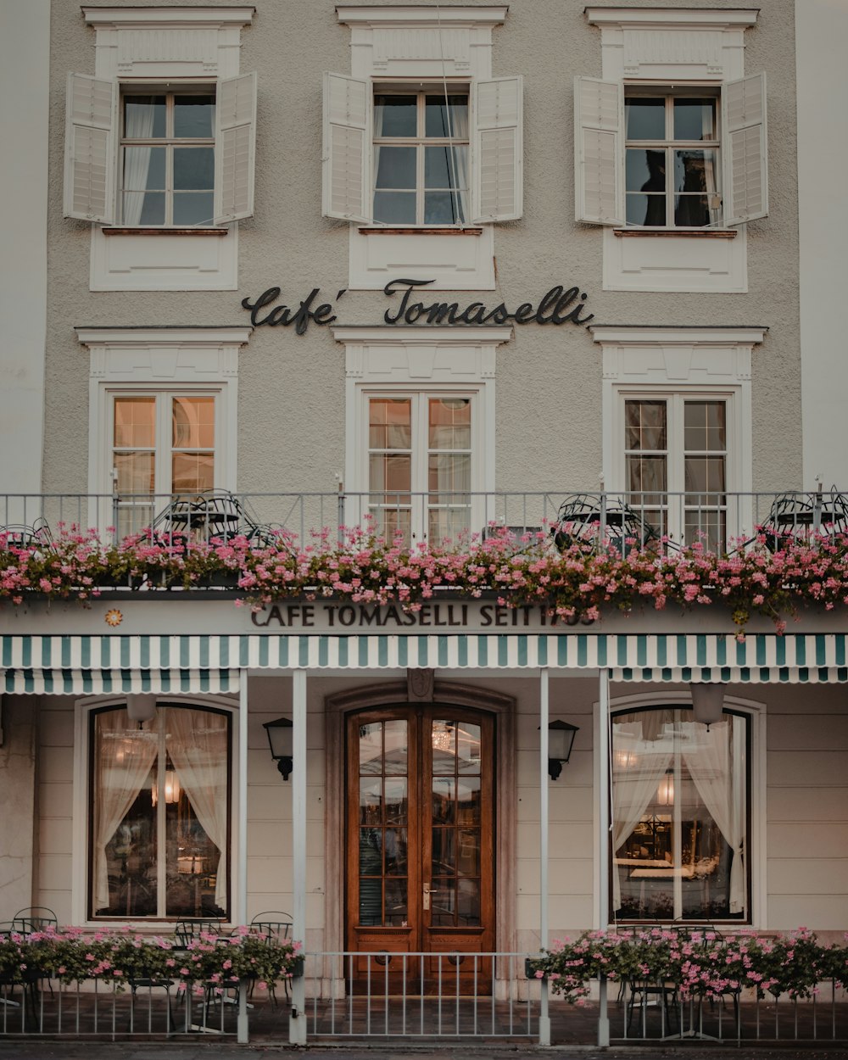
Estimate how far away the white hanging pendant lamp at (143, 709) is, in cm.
1128.1
